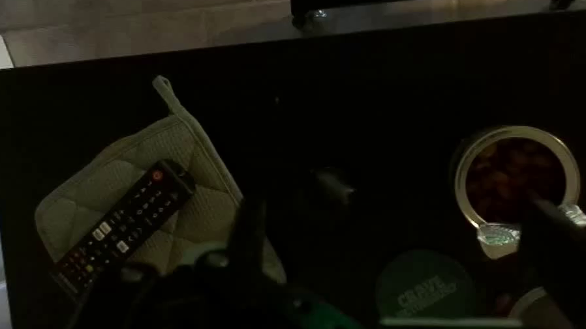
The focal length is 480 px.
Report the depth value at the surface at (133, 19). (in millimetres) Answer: 1267 millimeters
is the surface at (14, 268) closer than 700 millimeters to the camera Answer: yep
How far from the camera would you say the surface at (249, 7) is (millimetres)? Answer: 1192 millimeters
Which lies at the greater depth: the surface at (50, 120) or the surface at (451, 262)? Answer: the surface at (50, 120)
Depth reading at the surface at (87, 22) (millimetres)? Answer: 1297 millimeters
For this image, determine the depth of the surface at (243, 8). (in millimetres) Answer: 1196 millimeters
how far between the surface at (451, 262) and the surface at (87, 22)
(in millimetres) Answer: 1213 millimeters
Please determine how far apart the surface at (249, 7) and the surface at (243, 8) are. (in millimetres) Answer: 15 millimeters
